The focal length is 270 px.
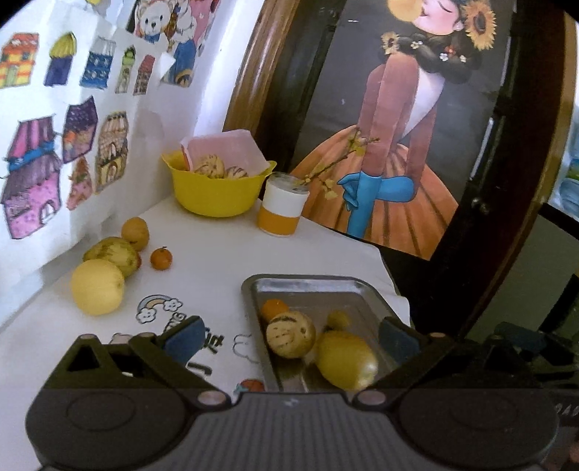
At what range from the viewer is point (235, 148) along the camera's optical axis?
0.499 metres

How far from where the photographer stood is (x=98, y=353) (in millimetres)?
68

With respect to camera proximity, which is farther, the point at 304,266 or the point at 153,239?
the point at 304,266

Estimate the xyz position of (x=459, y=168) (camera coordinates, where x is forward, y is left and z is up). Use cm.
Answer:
(77.9, -57.6, 23.7)

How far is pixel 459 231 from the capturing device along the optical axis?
865 mm

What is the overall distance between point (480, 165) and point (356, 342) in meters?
0.880

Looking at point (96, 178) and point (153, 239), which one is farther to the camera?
point (153, 239)

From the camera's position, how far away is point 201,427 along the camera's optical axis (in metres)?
0.045

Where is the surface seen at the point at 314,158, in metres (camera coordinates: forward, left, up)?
(0.809, -0.075, 0.235)

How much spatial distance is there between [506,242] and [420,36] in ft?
2.346

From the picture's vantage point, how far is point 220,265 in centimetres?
37.8

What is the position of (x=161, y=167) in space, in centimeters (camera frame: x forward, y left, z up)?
(47.3, 24.5, 13.4)

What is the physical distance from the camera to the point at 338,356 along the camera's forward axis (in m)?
0.228

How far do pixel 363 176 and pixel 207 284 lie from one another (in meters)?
0.642

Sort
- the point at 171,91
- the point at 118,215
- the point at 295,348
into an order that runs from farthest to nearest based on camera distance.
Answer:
the point at 171,91
the point at 118,215
the point at 295,348

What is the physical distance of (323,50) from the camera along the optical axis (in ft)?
2.200

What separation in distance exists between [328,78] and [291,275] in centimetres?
62.4

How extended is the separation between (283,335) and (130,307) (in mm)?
168

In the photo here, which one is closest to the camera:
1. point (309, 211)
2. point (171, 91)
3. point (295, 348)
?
point (295, 348)

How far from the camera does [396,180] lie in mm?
815

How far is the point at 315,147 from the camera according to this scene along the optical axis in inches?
31.30

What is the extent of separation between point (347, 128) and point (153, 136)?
0.562 meters

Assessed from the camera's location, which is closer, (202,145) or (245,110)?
(202,145)
